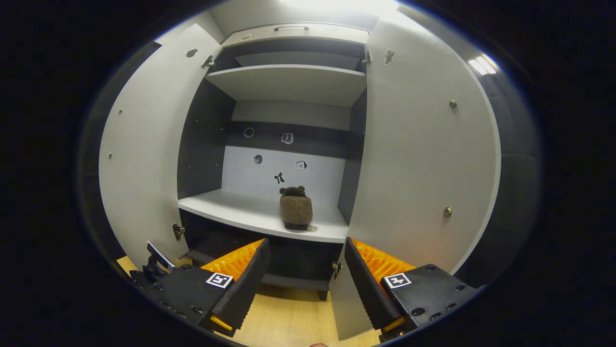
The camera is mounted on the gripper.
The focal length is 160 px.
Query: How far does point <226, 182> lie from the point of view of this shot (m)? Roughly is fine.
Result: 0.58
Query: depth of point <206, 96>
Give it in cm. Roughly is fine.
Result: 34
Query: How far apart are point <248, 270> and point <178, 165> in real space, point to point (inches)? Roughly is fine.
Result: 16
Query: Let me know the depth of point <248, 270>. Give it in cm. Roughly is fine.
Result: 8
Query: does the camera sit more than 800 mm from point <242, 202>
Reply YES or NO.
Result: NO
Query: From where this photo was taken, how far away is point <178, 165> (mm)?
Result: 306
